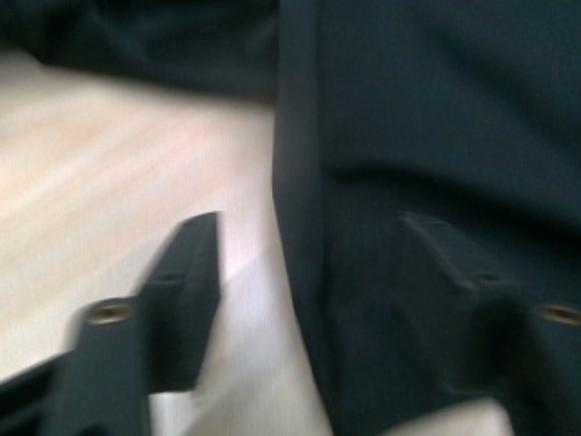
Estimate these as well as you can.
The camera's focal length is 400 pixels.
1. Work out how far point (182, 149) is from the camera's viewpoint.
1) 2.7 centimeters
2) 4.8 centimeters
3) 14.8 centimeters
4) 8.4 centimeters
3
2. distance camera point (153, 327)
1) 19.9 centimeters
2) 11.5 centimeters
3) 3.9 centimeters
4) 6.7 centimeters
4
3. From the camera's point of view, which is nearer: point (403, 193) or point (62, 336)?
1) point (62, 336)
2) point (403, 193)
1
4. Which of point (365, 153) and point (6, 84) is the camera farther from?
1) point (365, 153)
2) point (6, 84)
2
